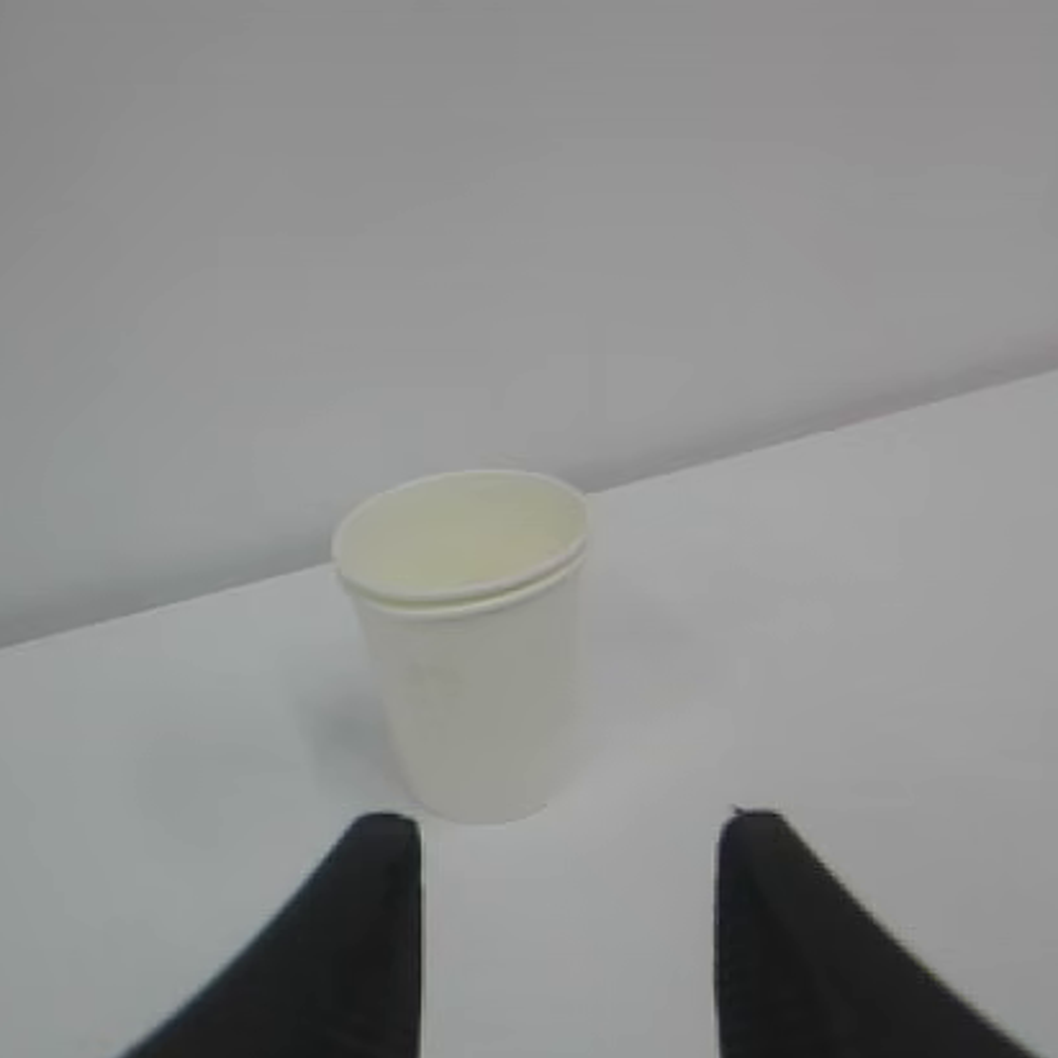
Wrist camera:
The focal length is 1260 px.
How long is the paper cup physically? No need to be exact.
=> Around 10 cm long.
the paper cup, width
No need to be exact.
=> Close to 6 cm.
